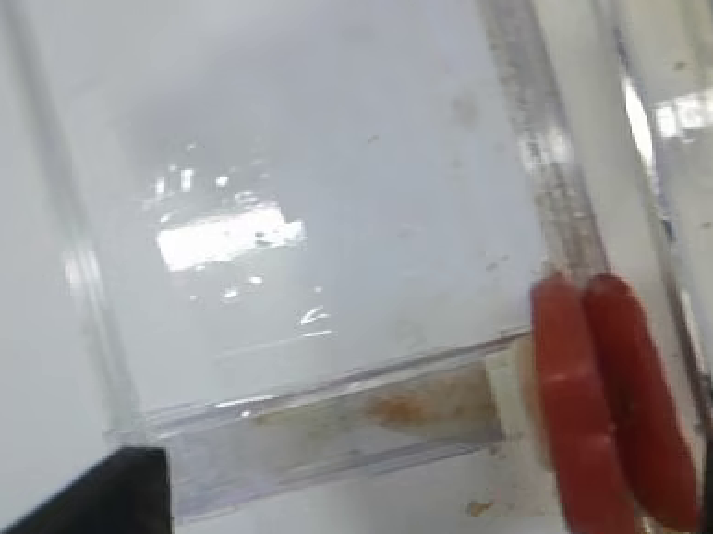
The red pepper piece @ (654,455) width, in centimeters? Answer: 1.6 cm
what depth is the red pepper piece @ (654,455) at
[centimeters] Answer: 24.9 cm
